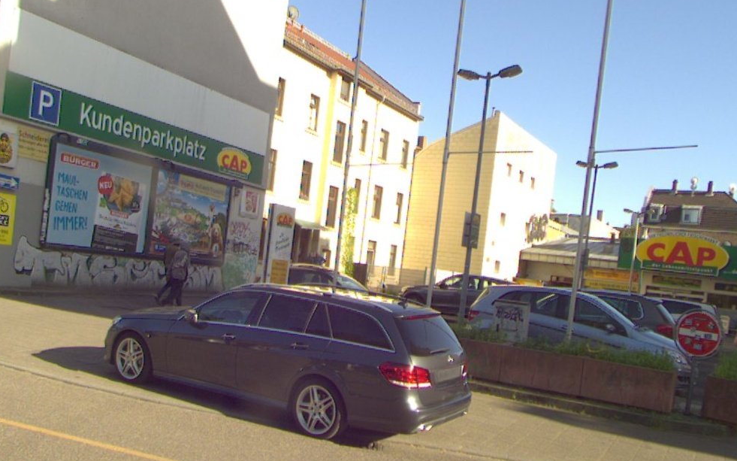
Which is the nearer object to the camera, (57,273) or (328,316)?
(328,316)

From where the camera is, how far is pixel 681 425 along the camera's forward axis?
10.1 metres

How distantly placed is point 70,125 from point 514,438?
15198mm

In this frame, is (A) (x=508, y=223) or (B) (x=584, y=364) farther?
(A) (x=508, y=223)

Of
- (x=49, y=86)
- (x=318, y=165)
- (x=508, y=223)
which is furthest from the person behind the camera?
(x=508, y=223)

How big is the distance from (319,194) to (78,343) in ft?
96.1

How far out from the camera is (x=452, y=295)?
25.1 meters

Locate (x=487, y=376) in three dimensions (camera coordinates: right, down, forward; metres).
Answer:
(1.83, 2.18, 11.51)

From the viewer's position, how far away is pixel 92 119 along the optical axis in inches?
789

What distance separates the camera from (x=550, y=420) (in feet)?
32.5

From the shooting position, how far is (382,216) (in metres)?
48.0

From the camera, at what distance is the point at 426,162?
51.1 meters

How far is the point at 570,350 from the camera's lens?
1115 centimetres

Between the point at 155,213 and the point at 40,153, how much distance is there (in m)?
4.40

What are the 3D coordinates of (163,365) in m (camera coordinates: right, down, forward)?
(-2.52, 1.59, 8.89)

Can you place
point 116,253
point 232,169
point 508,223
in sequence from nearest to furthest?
point 116,253 → point 232,169 → point 508,223

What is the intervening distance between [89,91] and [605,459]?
16606 millimetres

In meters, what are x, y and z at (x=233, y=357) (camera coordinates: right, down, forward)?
(-1.55, 1.41, 8.36)

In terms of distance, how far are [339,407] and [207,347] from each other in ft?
6.28

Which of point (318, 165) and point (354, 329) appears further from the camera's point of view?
point (318, 165)

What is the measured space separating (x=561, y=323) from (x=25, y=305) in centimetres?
1146

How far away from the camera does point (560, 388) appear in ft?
36.2

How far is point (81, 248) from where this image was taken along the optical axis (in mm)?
19859
